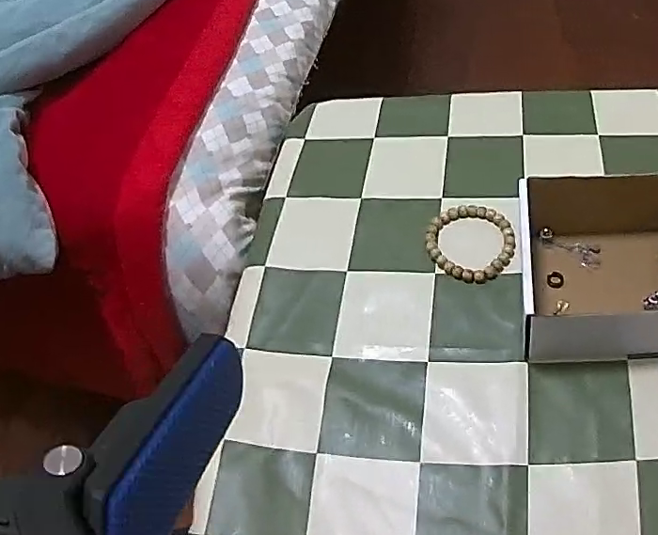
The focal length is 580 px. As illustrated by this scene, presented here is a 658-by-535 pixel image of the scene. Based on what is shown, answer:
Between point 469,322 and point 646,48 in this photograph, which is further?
point 646,48

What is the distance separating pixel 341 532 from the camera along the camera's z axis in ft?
1.23

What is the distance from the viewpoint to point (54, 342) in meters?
0.70

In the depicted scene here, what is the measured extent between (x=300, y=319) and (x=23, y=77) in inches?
17.95

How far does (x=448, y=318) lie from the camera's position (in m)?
0.45

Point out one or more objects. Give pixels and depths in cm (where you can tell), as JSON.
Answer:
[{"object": "wooden bead bracelet", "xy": [471, 243]}, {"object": "bed", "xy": [114, 57], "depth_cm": 68.8}, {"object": "green-and-white checked table", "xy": [471, 472], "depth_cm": 37.6}, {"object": "open cardboard box", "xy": [645, 347], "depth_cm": 37.1}]

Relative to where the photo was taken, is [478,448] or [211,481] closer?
[478,448]

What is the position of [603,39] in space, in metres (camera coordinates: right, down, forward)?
(0.663, -0.554, 1.216)

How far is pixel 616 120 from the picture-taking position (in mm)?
510

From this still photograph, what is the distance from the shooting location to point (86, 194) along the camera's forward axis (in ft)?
1.82

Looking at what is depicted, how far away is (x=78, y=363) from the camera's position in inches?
28.44

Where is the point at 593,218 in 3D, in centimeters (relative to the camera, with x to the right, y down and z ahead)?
(21.4, -3.6, 43.2)

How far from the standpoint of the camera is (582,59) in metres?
1.19

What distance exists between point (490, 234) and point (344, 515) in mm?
261

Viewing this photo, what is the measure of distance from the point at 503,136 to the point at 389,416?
0.30 m

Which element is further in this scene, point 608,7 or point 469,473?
point 608,7

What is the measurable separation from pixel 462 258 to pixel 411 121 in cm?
17.9

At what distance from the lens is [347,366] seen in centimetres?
44.6
